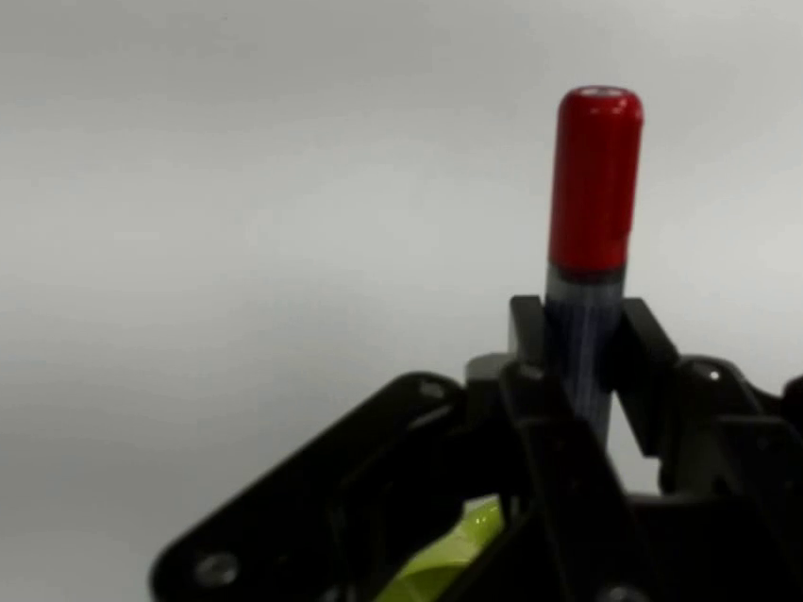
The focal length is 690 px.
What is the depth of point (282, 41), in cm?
31.0
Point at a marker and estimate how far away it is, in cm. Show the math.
Position in the image: (598, 136)
Edges: (548, 259), (624, 267)
Apparent size = sqrt((624 - 548)^2 + (267 - 259)^2) = 76 px
Real size ≈ 1.7 cm
Distance from the camera = focal length * real size / apparent size = 690 * 1.7 / 76 = 15.4 cm
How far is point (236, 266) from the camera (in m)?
0.300
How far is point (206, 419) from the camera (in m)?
0.293
